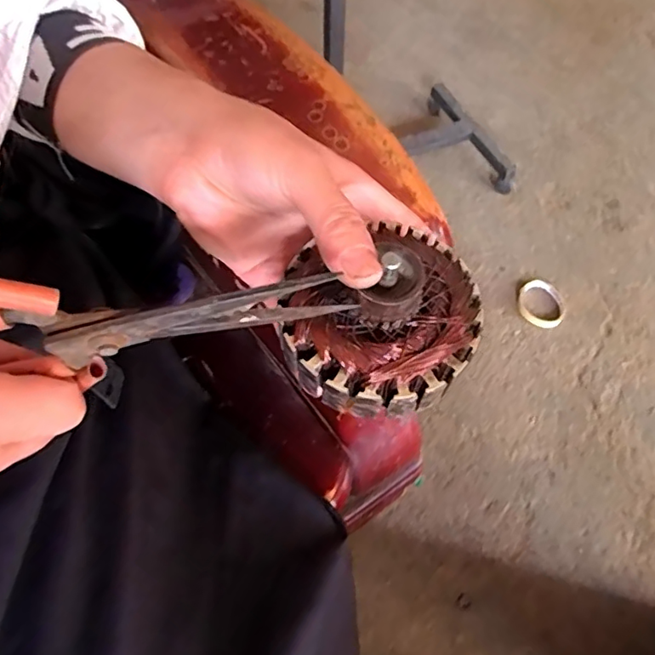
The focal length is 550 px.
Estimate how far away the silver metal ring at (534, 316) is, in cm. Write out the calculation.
Edge pixels: (541, 279), (541, 328)
True span ≈ 8.4 cm
Span in the image = 328 - 279 = 49 px
Depth = focal length × true span / span in the image = 550 × 8.4 / 49 = 94.3 cm
